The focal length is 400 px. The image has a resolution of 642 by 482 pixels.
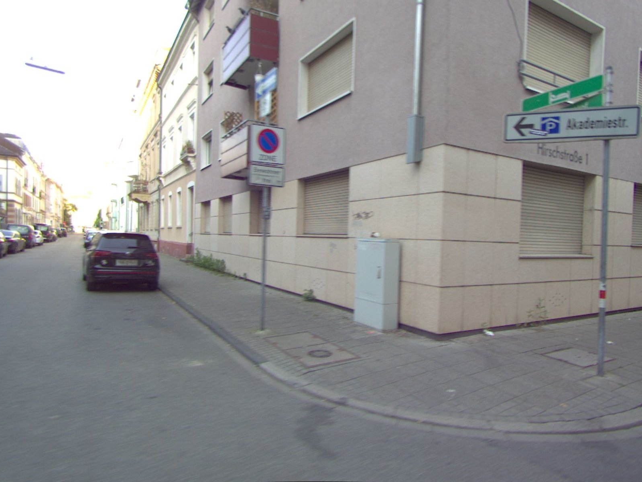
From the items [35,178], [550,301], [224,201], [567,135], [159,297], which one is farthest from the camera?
[35,178]

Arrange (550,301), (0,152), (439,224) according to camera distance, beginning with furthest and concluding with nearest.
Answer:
(0,152), (550,301), (439,224)

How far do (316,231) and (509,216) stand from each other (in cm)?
381

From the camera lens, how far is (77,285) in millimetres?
10544

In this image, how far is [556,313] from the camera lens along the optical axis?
7.41 meters

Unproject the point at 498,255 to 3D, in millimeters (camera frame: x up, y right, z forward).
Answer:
(-229, 2897, 6457)

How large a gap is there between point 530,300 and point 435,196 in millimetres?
2821

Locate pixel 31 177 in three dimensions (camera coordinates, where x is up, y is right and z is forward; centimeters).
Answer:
(974, -4644, 6309)

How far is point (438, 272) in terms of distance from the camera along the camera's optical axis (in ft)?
19.0

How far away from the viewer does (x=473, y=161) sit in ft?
20.0

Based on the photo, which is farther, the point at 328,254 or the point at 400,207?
the point at 328,254

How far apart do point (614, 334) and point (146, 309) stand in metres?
8.40

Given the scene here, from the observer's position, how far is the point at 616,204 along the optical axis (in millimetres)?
8474

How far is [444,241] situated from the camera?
5860 mm

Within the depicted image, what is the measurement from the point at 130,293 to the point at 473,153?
867cm

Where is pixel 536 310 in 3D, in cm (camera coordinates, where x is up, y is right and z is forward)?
(-119, 386, 709)

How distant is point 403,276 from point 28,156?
70770 mm

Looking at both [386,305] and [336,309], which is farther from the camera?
[336,309]

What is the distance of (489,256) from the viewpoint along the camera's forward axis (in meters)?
6.38

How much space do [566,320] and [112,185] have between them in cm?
7792

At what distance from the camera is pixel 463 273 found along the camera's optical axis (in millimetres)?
6068

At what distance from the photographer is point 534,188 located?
7.31 meters

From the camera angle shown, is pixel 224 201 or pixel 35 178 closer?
pixel 224 201
